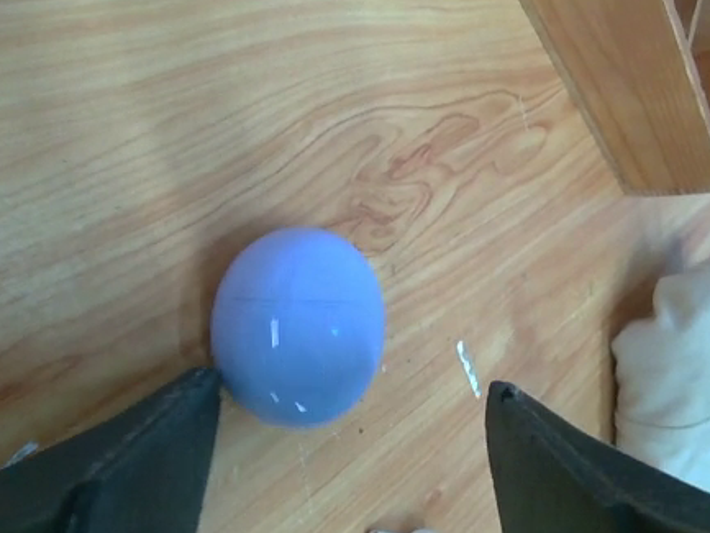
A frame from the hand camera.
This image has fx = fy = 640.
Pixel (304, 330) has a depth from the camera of 135 mm.
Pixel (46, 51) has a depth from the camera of 124 mm.
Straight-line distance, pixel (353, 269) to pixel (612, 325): 227 mm.
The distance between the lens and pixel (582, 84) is 277 mm.
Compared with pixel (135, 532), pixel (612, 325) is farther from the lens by 235 mm.
